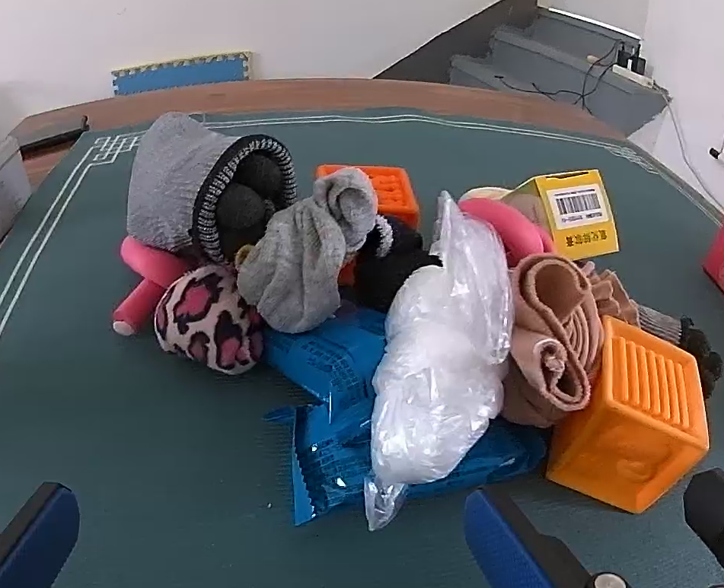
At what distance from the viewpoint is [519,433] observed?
7.03 inches

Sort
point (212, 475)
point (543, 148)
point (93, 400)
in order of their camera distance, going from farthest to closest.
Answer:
point (543, 148)
point (93, 400)
point (212, 475)

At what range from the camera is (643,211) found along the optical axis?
1.555ft

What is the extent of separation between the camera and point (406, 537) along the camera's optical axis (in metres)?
0.174

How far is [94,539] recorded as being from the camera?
0.150 m

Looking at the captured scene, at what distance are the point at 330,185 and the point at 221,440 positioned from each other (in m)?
0.123

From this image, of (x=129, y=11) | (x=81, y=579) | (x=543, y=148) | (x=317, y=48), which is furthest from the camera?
(x=317, y=48)

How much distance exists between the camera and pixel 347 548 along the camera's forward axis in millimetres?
168

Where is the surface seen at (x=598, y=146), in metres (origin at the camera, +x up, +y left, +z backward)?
(0.232, -0.371, -0.632)

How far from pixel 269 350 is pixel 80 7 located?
6.523 ft

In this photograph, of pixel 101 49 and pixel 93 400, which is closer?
pixel 93 400

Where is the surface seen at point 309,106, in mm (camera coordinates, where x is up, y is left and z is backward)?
(251, 61, -589)

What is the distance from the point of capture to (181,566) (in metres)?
0.150

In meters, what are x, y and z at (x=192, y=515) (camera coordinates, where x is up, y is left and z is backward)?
(-0.092, 0.068, -0.169)

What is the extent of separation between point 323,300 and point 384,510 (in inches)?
3.21

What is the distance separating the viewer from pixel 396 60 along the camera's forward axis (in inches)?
77.74

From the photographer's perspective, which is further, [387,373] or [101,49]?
[101,49]

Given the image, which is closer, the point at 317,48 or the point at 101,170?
the point at 101,170

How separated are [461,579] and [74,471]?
0.586 ft

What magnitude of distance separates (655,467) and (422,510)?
0.104 m

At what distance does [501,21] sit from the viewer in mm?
1948

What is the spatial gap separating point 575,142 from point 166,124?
1.962 feet

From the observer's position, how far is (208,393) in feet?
0.721
